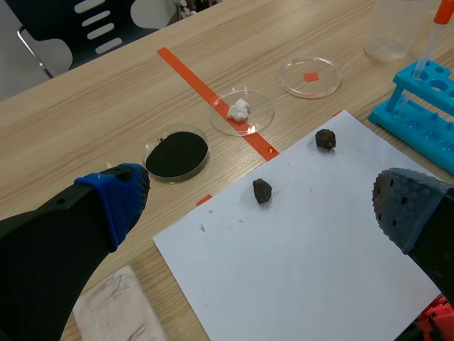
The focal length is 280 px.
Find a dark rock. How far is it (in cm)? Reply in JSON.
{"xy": [262, 188], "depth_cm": 30.9}
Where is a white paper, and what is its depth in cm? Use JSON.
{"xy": [300, 266], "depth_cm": 27.5}
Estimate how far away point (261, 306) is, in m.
0.259
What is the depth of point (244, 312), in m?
0.257
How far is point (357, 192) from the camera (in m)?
0.314
